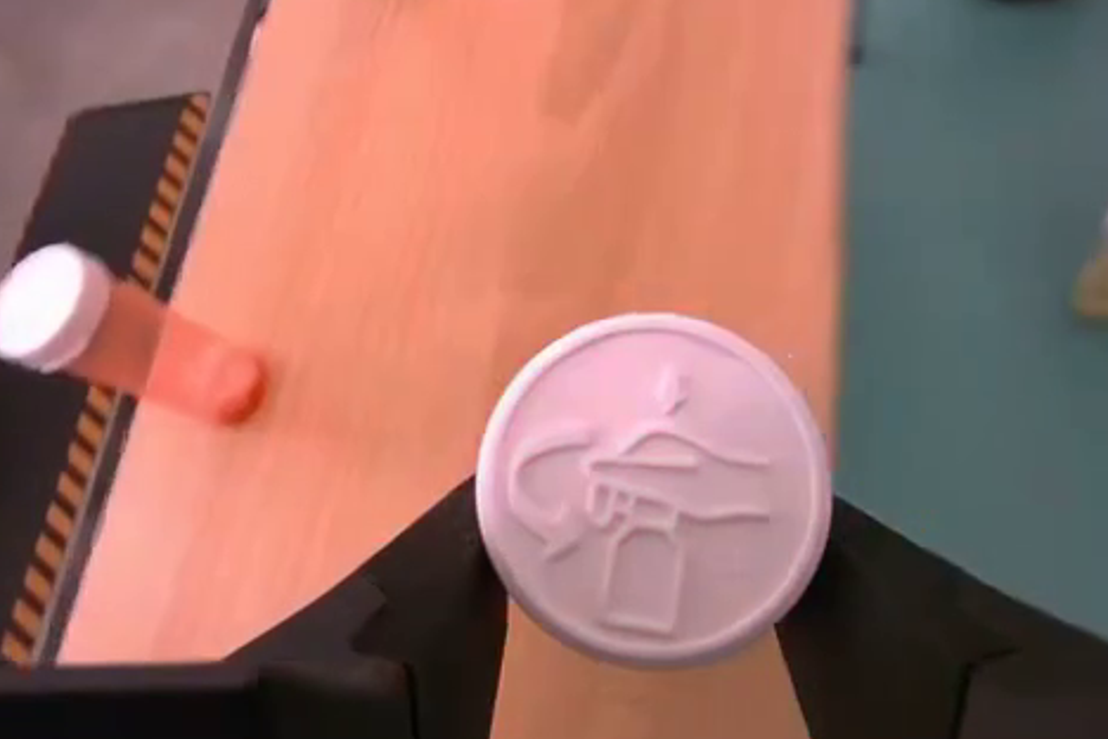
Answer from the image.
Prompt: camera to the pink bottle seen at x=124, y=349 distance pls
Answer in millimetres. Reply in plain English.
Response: The pink bottle seen at x=124, y=349 appears at a camera distance of 171 mm.

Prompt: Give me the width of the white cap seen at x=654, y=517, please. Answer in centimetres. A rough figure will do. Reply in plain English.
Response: Width-wise, the white cap seen at x=654, y=517 comes in at 4 cm.

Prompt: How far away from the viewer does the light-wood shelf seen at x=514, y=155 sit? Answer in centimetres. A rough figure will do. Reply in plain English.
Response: The light-wood shelf seen at x=514, y=155 appears at a camera distance of 21 cm.

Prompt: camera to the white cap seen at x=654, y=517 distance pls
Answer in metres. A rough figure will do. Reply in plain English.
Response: From where the picture was taken, the white cap seen at x=654, y=517 is about 0.08 m away.

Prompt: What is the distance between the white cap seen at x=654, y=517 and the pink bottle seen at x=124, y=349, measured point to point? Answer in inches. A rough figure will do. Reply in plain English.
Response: The segment joining the white cap seen at x=654, y=517 and the pink bottle seen at x=124, y=349 has a length of 6 in.

